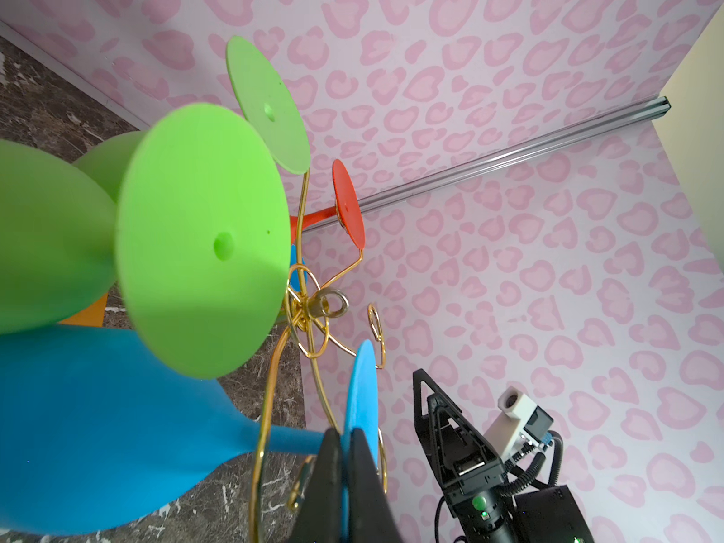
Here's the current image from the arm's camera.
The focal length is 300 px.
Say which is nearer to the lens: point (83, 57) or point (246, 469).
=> Point (83, 57).
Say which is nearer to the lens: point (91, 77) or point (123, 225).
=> Point (123, 225).
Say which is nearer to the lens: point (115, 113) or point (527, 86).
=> Point (115, 113).
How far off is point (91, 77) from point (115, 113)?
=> 4.8 centimeters.
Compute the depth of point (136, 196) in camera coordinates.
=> 6.3 centimeters.
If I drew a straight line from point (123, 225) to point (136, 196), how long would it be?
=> 0.7 centimeters.
